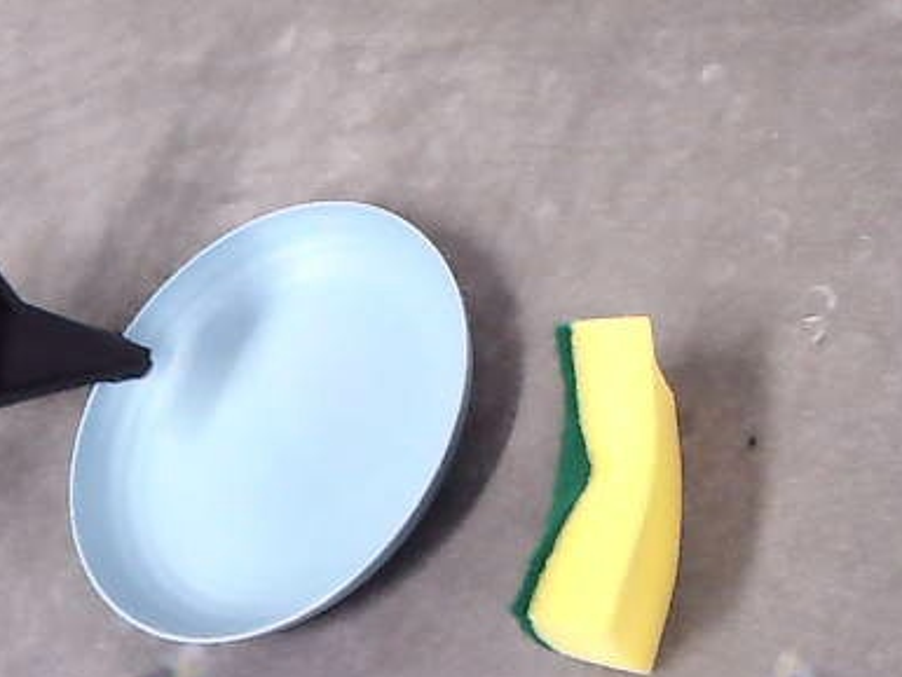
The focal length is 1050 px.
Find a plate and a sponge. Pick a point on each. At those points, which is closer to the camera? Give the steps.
Plate: pixel (251, 476), depth: about 45.5 cm
Sponge: pixel (600, 582), depth: about 30.2 cm
Comparison: 30.2 < 45.5
Closer: sponge
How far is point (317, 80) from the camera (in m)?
0.549
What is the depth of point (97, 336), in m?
0.454
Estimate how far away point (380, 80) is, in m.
0.526
